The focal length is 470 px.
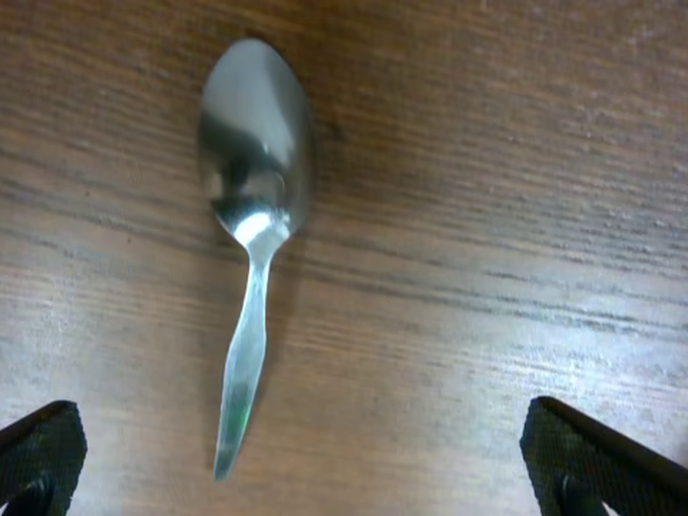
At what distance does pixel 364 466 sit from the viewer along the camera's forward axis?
0.523ft

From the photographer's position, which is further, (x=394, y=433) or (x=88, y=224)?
(x=394, y=433)

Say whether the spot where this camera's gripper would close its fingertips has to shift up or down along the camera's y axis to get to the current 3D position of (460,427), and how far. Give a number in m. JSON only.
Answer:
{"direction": "down", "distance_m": 0.021}

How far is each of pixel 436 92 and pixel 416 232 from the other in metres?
0.034

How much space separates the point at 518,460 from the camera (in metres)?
0.161

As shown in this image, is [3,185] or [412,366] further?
[412,366]

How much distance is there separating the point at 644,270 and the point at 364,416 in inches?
3.49

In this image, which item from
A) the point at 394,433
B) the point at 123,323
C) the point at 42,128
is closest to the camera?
the point at 42,128

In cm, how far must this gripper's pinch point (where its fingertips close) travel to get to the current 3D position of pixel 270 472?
7.8

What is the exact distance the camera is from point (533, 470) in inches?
3.78

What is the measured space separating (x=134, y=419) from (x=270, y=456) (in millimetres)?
47

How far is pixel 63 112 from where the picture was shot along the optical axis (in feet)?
0.329

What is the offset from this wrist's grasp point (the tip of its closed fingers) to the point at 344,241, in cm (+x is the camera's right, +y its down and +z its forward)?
(0.9, -3.8, 2.4)

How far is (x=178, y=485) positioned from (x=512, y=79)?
0.163 meters

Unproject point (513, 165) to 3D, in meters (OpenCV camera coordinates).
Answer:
(0.040, -0.022, 0.113)

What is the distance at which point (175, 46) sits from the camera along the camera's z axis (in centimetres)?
9.6

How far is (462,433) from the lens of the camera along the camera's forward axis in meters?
0.154

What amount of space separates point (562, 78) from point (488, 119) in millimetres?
17

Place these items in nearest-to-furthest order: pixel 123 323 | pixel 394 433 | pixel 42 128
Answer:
1. pixel 42 128
2. pixel 123 323
3. pixel 394 433

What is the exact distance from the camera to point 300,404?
0.145 m

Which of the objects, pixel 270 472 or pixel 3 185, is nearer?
pixel 3 185

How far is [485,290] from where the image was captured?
0.421ft

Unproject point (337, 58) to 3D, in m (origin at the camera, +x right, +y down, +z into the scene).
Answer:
(-0.002, -0.043, 0.099)

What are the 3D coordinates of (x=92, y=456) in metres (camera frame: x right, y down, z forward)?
(-0.086, 0.068, 0.152)

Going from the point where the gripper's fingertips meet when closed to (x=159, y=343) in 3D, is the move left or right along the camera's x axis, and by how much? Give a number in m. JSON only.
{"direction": "left", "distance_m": 0.045}

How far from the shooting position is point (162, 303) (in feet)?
0.410

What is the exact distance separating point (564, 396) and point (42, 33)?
16.8 centimetres
